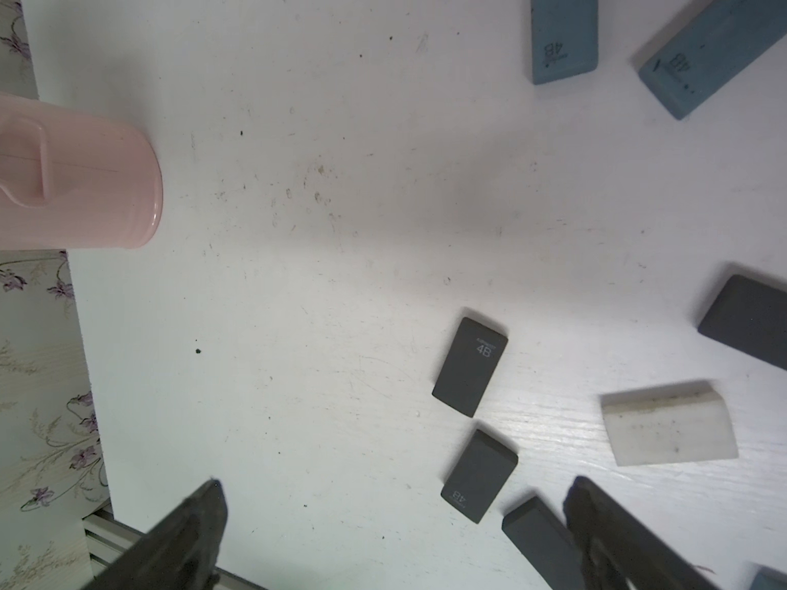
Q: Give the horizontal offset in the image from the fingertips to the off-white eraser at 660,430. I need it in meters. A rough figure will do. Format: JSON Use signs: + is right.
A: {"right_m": 0.11}
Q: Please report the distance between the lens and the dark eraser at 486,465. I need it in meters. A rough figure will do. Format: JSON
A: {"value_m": 0.18}
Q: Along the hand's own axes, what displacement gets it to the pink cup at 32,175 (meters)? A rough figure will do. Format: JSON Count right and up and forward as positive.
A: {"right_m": -0.20, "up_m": 0.06, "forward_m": 0.14}
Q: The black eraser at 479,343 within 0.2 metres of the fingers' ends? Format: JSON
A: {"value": true}
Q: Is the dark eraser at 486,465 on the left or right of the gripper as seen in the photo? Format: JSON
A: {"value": "right"}
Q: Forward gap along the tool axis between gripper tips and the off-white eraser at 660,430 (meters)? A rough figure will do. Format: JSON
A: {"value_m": 0.05}
